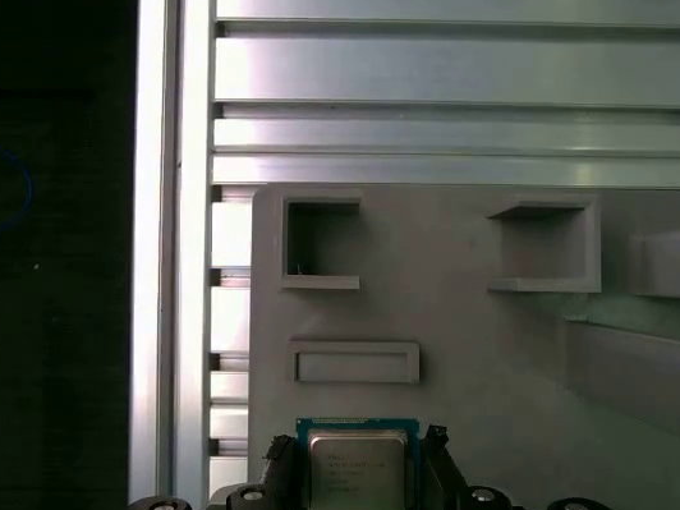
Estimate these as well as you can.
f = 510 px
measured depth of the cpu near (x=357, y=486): 138 millimeters
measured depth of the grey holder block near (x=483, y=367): 236 millimeters
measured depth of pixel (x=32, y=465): 1064 millimeters
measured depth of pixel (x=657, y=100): 249 millimeters
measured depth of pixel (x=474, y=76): 248 millimeters
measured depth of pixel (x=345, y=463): 138 millimeters
